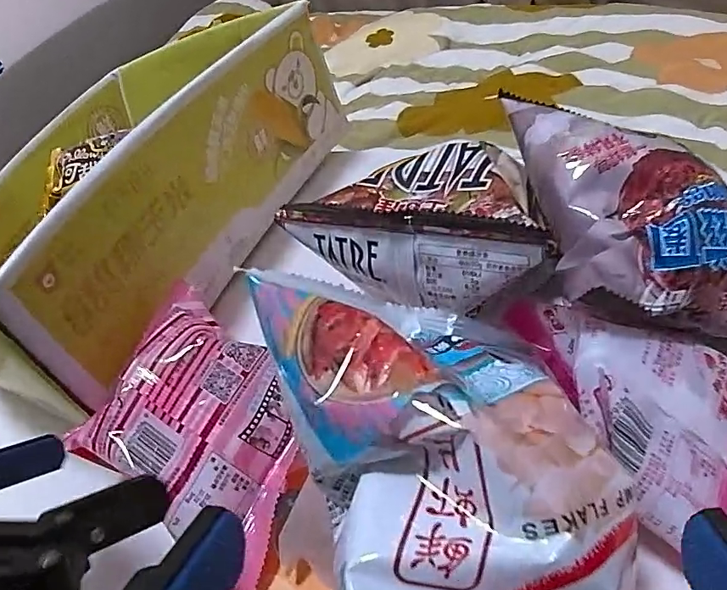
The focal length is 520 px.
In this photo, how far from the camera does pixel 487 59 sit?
3.042 feet

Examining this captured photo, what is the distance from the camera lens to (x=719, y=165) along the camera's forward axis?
53.1cm

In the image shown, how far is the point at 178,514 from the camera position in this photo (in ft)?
0.635

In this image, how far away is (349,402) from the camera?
107 millimetres

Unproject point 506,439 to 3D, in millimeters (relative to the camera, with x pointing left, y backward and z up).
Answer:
(-28, -98, -29)

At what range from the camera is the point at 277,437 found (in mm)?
208

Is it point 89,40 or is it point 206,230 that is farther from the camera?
point 89,40

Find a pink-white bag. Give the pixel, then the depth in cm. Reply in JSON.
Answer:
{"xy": [677, 441], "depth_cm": 13.8}

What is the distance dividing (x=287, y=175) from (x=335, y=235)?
16.3cm

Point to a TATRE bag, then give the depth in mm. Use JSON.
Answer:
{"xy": [422, 236], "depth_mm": 190}

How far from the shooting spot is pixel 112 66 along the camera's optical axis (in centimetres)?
126.7

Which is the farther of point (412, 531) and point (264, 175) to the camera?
point (264, 175)

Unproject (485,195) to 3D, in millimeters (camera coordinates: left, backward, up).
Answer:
(-44, -187, 37)

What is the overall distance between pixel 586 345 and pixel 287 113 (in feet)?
0.893

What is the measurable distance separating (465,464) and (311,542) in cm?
12.7

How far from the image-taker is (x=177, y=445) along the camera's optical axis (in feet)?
0.672

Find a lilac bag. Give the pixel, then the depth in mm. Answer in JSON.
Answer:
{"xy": [652, 211], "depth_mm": 165}

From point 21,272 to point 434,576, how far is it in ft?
0.696

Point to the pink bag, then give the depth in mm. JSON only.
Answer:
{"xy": [195, 399], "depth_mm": 212}

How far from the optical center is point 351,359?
111mm

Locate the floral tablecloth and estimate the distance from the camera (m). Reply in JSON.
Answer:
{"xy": [712, 69], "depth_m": 0.685}

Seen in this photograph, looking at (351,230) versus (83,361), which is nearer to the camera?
(351,230)
